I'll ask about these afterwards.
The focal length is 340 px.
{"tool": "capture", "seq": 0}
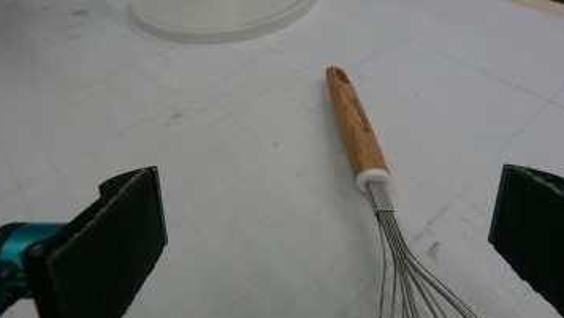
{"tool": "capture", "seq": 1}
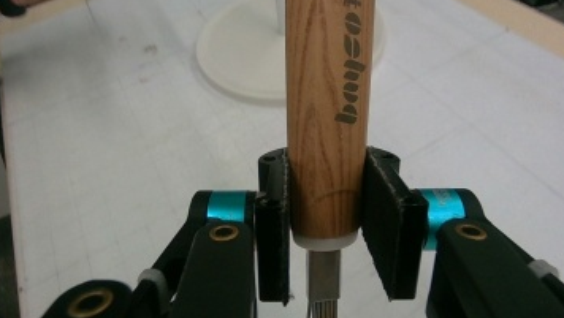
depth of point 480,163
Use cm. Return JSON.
{"answer_cm": 26.9}
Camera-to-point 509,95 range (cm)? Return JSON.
{"answer_cm": 30.5}
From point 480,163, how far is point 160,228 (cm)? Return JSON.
{"answer_cm": 25.6}
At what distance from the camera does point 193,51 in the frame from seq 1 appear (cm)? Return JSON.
{"answer_cm": 40.1}
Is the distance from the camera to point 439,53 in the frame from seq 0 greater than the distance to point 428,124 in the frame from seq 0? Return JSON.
{"answer": true}
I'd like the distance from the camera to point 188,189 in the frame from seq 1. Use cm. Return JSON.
{"answer_cm": 28.5}
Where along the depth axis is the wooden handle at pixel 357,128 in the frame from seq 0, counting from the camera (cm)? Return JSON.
{"answer_cm": 21.1}
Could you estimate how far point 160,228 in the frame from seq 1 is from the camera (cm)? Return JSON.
{"answer_cm": 26.5}
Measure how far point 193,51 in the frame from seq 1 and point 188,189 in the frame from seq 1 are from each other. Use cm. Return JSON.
{"answer_cm": 19.1}
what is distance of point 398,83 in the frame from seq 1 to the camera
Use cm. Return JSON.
{"answer_cm": 32.9}
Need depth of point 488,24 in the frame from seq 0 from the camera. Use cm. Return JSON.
{"answer_cm": 32.2}
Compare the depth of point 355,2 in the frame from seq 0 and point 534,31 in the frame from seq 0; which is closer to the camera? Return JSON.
{"answer": "point 534,31 in the frame from seq 0"}
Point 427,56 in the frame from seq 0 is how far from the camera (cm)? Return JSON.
{"answer_cm": 29.5}
